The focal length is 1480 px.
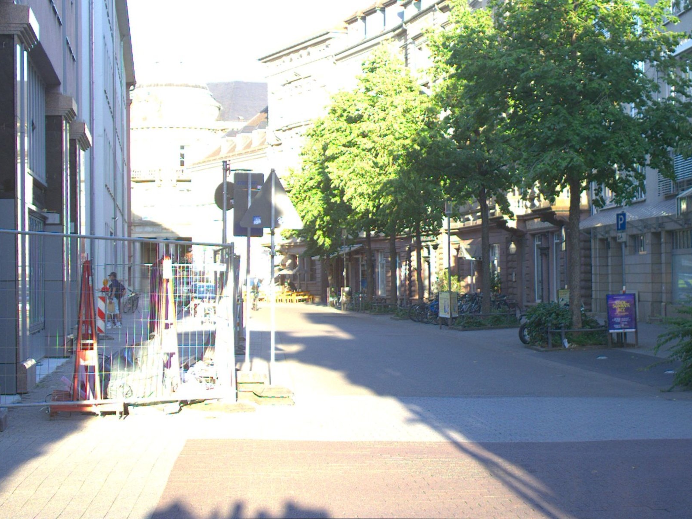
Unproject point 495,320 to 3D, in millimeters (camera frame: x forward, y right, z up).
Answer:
(49170, 4975, -1995)

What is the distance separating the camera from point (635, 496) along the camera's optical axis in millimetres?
10713

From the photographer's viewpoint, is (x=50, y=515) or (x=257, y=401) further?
(x=257, y=401)

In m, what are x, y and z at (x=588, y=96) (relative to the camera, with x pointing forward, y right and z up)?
(33.96, 5.56, 3.72)

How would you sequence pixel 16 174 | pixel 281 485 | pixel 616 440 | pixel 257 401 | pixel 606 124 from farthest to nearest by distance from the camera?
pixel 606 124 → pixel 16 174 → pixel 257 401 → pixel 616 440 → pixel 281 485

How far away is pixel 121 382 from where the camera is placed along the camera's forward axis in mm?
17483

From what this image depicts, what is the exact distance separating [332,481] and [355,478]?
0.78ft

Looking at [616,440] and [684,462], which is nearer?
[684,462]

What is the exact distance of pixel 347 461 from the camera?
12562mm

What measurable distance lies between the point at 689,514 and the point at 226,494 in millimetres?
3331

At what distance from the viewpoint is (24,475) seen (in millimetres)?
11850

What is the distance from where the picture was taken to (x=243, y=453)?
13.1 meters

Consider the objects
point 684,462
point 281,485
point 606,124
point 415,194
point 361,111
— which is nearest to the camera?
point 281,485

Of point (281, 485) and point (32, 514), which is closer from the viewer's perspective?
point (32, 514)

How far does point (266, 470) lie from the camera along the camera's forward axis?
1206 cm

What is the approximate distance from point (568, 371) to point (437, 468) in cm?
1488

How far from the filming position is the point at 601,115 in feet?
111

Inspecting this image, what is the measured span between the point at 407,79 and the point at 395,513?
53.6 metres

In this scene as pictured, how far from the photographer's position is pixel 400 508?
10.3m

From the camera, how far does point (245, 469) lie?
12.1m

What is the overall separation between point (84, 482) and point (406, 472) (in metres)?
2.62

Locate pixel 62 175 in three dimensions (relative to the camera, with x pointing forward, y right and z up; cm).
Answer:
(3139, -601, 177)

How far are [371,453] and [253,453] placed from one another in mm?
1082
